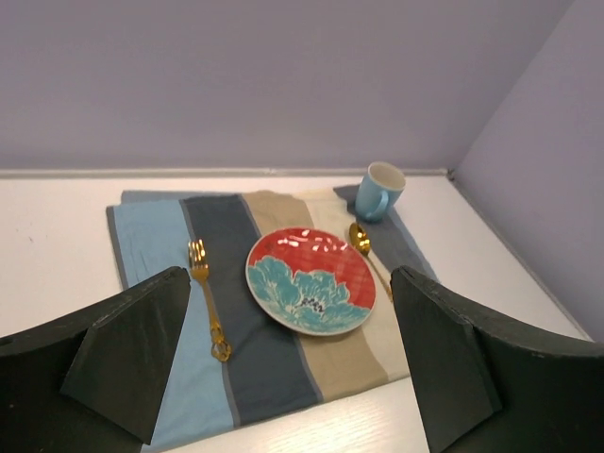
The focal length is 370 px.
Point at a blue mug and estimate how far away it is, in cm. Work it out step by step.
Location: (382, 184)
Opposite edges: (366, 220), (391, 165)
Apparent span = sqrt((391 - 366)^2 + (220 - 165)^2) = 60 px
Physical span: about 12.2 cm
Depth = focal length * physical span / apparent span = 370 * 12.2 / 60 = 75.2 cm
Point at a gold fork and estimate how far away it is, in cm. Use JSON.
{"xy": [198, 263], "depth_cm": 56.2}
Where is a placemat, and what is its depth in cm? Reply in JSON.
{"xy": [279, 372], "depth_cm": 49.2}
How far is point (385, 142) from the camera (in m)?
0.869
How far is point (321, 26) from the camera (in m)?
0.614
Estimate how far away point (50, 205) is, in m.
0.583
